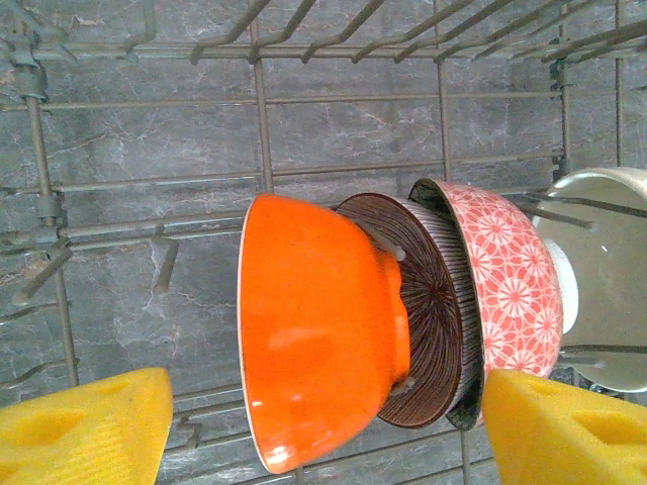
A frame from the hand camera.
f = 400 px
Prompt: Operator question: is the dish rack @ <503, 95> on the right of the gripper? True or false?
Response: True.

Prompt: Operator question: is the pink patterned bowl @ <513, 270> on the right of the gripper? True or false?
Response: True.

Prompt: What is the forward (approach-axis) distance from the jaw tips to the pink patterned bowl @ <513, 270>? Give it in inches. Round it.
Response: 2 inches forward.

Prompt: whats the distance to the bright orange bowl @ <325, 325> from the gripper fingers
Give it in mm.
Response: Estimated at 37 millimetres.

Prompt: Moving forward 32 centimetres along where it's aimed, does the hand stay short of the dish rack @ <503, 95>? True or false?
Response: False.

